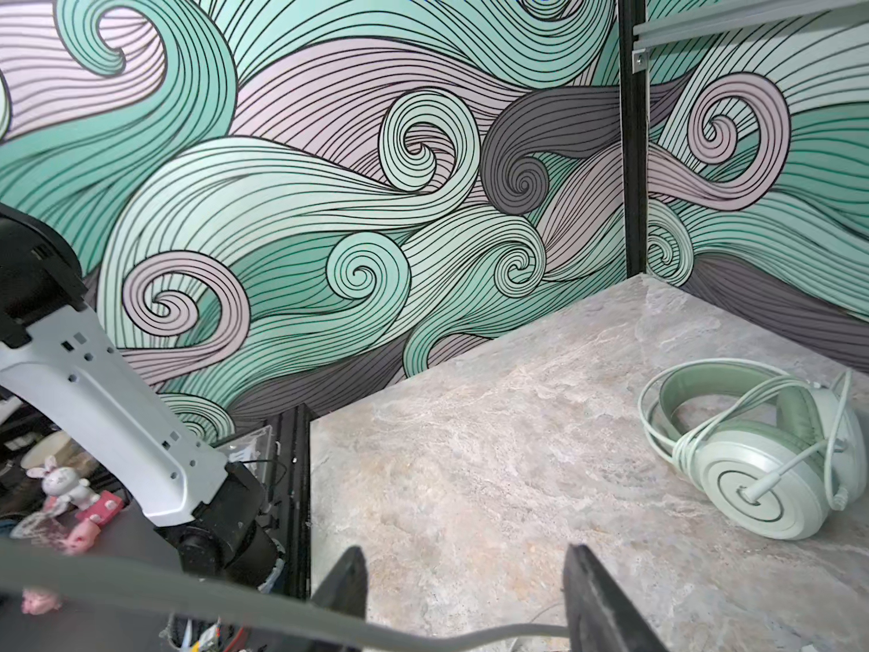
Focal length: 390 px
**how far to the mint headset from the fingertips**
35.6 cm

